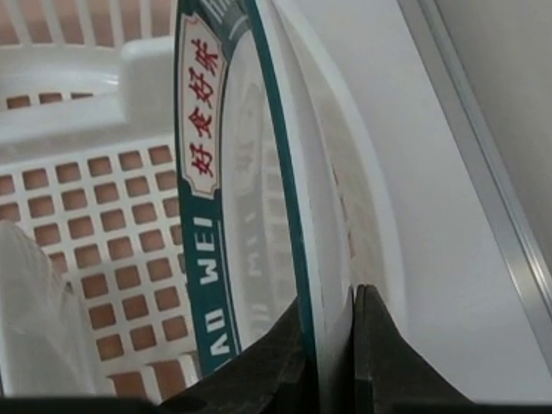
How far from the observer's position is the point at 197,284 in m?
0.265

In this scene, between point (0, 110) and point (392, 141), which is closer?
point (0, 110)

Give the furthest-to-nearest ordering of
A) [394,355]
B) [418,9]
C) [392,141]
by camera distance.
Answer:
[418,9]
[392,141]
[394,355]

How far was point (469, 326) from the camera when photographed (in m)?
0.460

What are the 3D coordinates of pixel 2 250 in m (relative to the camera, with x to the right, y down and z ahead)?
(-0.111, 0.018, 0.255)

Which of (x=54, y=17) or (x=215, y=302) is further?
(x=54, y=17)

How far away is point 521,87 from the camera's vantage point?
1.698ft

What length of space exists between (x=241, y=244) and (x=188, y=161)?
0.050m

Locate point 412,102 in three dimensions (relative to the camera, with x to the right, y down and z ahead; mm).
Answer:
(125, -96, 525)

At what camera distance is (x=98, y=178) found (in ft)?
1.469

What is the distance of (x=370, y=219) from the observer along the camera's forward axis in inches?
12.12

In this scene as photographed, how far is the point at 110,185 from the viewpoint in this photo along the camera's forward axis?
44.8 cm

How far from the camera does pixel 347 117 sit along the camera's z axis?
12.52 inches

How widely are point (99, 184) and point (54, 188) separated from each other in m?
0.031

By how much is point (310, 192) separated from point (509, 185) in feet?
1.550

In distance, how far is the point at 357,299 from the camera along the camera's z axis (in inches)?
5.00

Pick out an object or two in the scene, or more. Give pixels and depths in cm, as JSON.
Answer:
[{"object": "green plate", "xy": [210, 124], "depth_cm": 23.9}]

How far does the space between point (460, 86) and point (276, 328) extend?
19.84 inches
